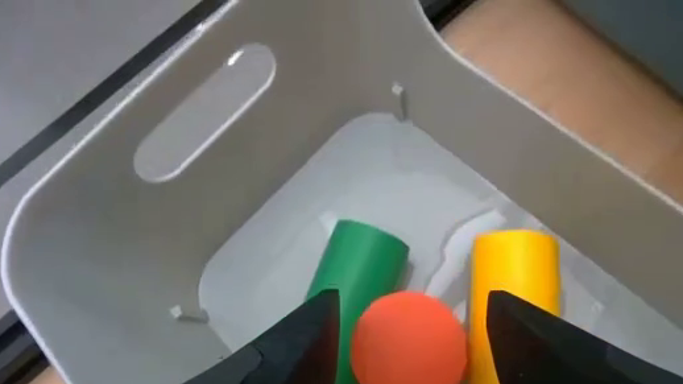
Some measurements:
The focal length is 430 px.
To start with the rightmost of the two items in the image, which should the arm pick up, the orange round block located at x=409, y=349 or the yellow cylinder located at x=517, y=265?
The yellow cylinder.
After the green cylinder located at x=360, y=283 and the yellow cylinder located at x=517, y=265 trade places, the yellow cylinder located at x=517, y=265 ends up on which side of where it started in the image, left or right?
Left.
